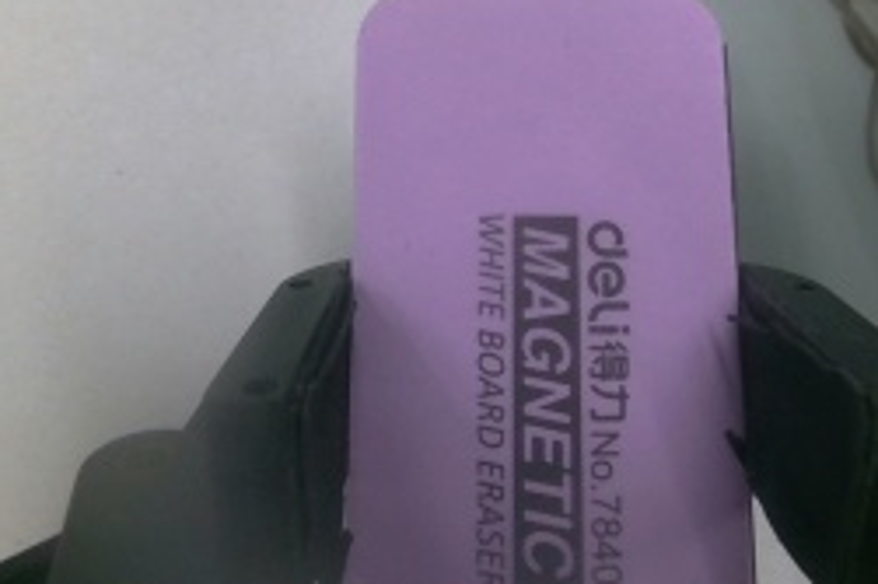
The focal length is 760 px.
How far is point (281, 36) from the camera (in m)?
0.17
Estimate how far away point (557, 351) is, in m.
0.08
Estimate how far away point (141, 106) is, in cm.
15.9
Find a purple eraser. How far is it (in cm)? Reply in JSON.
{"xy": [550, 564], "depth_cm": 7.8}
